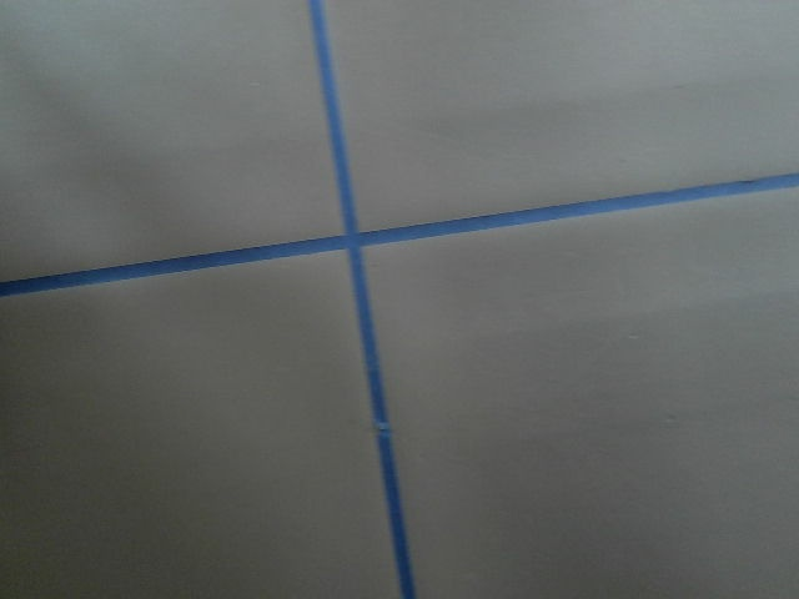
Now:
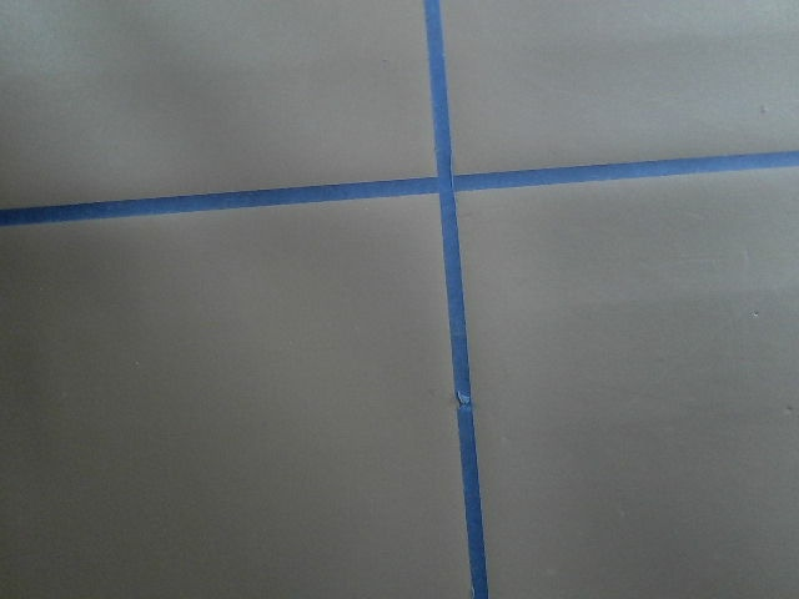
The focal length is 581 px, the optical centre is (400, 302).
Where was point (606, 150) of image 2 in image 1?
[489, 203]
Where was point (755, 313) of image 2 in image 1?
[632, 334]
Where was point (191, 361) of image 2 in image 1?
[139, 408]
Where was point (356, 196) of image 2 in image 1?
[276, 256]
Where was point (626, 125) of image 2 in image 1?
[505, 181]
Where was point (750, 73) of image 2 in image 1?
[609, 129]
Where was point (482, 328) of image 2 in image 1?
[393, 363]
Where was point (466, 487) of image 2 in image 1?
[387, 505]
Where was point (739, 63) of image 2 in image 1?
[599, 121]
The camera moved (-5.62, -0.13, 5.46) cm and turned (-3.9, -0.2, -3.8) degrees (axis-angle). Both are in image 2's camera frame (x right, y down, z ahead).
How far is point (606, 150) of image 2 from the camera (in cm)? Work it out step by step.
In image 1: (489, 203)
Lens distortion: small
Without the rotation = (489, 203) rotated by (3.9, 0.2, 3.8) degrees = (500, 168)
Shift in x = 500 - 606 = -106 px
Pixels from centre = 500 - 400 = 100 px
Depth = (focal length * move right - pixels from centre * move ahead) / shift = (581 * (-5.62) - 100 * 5.46) / (-106) = (-3265.22 - 546) / (-106) = -3811.22 / (-106) = 36.0 cm
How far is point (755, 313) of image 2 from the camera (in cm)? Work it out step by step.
In image 1: (632, 334)
Lens distortion: small
Without the rotation = (632, 334) rotated by (3.9, 0.2, 3.8) degrees = (632, 310)
Shift in x = 632 - 755 = -123 px
Pixels from centre = 632 - 400 = 232 px
Depth = (focal length * move right - pixels from centre * move ahead) / shift = (581 * (-5.62) - 232 * 5.46) / (-123) = (-3265.22 - 1266.72) / (-123) = -4531.94 / (-123) = 36.8 cm
